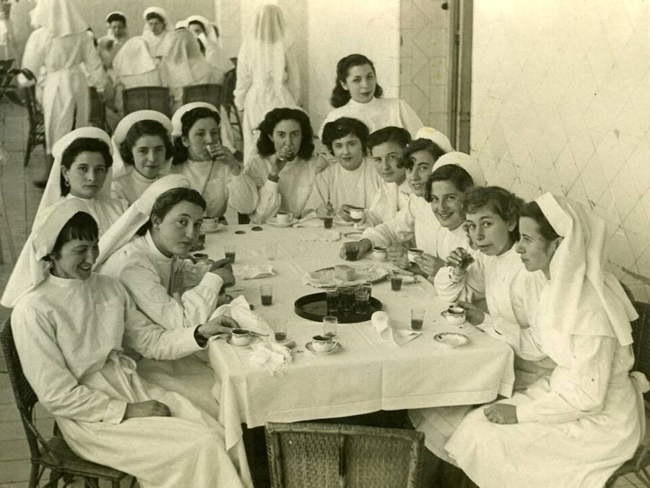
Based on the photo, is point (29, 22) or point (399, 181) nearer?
point (399, 181)

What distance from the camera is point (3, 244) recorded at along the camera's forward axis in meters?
7.56

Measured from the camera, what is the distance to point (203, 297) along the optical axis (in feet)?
12.0

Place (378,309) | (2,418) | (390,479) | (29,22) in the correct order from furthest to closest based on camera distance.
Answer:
1. (29,22)
2. (2,418)
3. (378,309)
4. (390,479)

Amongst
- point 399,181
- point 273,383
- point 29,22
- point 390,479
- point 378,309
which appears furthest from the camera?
point 29,22

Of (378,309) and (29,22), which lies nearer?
(378,309)

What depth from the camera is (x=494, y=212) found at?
3.60 m

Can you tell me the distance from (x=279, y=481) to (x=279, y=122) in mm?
3754

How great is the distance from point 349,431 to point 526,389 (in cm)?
118

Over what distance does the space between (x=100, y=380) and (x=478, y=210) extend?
177 centimetres

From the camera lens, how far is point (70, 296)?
3.21 m

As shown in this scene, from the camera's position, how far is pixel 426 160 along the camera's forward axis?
485 cm

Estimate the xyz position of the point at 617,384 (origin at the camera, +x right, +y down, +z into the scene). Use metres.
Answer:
(1.12, 0.54, 3.10)

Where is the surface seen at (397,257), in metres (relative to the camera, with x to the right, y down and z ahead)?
(0.41, 0.08, 4.56)

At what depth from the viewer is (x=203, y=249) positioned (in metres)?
4.95

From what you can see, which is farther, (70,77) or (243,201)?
(70,77)

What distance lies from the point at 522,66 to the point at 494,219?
2.47 meters

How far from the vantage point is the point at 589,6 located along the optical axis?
4.74 metres

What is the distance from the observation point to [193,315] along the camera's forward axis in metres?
3.57

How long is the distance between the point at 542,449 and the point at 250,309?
138cm

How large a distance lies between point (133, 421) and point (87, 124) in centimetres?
704

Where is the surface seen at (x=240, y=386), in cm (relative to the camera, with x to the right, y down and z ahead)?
(-31, 52, 300)

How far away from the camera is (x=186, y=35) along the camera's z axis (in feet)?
33.2
